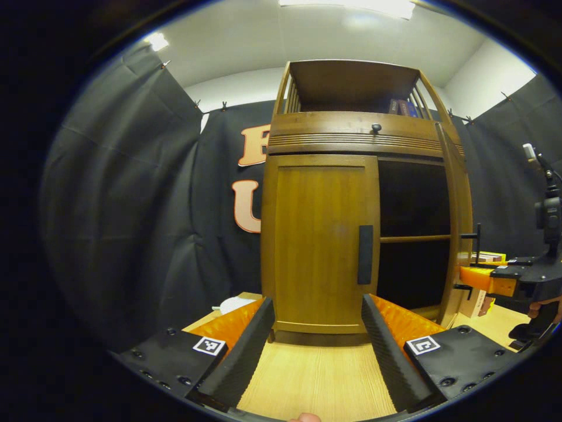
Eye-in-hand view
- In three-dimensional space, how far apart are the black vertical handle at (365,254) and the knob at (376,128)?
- 36.2 cm.
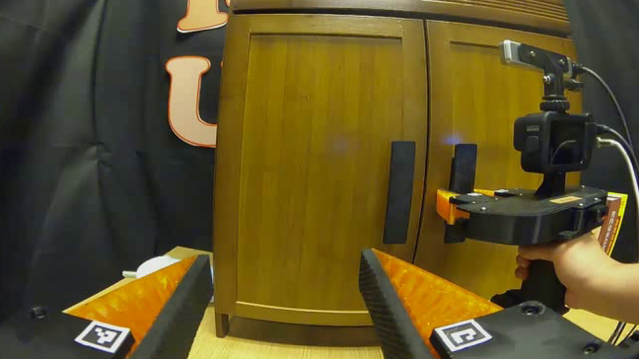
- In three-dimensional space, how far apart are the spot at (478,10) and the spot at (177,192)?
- 101.0 cm.
